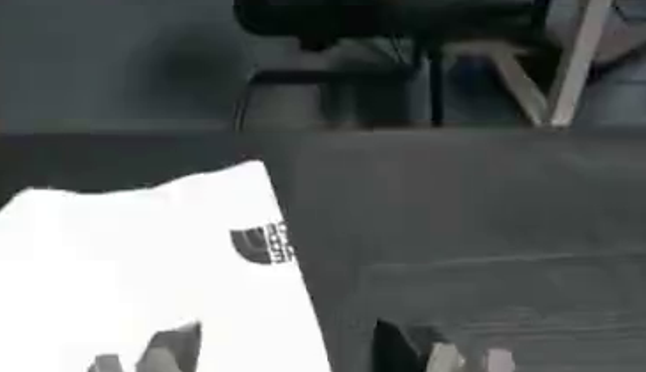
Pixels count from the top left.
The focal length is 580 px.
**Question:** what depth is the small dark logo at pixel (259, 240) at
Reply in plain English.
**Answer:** Close to 10.4 inches.

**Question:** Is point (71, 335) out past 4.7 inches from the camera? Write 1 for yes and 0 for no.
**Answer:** 1

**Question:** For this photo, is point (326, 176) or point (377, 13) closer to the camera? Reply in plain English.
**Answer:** Point (326, 176) is nearer.

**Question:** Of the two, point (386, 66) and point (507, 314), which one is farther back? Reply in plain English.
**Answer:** That's point (386, 66).

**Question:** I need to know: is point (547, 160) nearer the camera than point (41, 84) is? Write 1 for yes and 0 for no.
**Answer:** 1

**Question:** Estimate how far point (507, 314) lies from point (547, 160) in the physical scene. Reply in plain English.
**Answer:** Looks like 4.2 inches.

